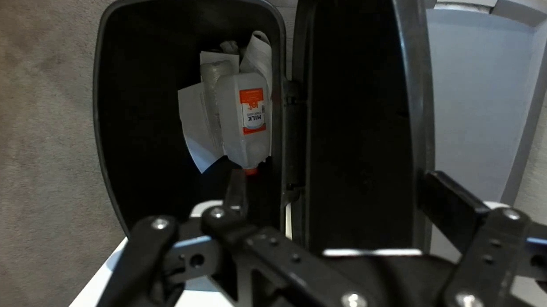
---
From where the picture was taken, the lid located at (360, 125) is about 30cm away.
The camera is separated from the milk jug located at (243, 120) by 74cm.
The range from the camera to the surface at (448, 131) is 42cm.
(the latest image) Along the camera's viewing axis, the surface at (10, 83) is 98cm out.
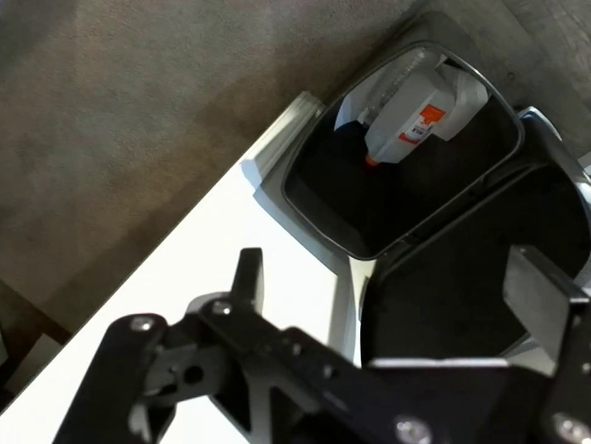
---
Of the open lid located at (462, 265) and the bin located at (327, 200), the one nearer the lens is the open lid.
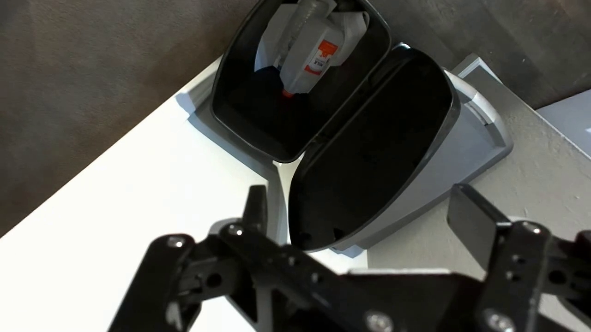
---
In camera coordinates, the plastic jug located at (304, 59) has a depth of 97cm.
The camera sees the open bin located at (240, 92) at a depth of 91cm.
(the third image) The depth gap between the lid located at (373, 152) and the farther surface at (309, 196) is 10cm.
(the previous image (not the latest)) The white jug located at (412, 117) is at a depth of 99cm.
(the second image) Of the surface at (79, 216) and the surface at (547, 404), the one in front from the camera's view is the surface at (547, 404).
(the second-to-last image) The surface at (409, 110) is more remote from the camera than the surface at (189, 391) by 88cm.
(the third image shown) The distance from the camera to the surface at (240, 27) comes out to 66cm.
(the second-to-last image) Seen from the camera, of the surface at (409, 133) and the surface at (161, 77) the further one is the surface at (161, 77).
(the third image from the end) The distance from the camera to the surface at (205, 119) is 85cm.
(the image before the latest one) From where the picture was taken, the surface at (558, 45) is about 109cm away.
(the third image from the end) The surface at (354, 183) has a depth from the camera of 33cm.
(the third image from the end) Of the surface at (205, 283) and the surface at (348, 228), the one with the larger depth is the surface at (205, 283).
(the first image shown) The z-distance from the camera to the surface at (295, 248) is 9cm.
